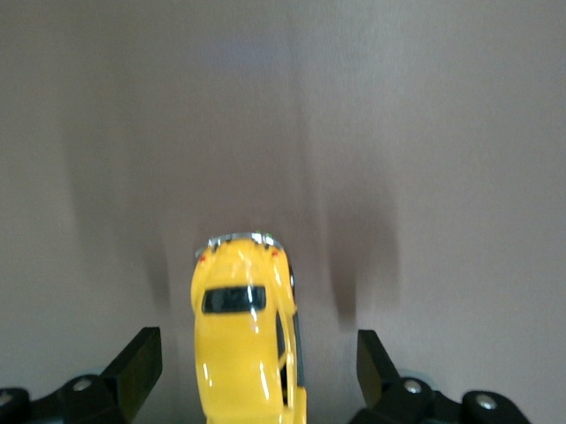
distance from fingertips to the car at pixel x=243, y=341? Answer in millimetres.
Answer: About 33 millimetres.
